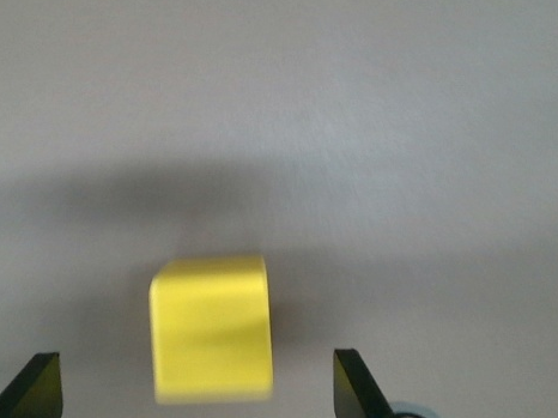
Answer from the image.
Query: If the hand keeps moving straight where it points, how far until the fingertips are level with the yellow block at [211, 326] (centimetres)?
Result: Approx. 3.1 centimetres.
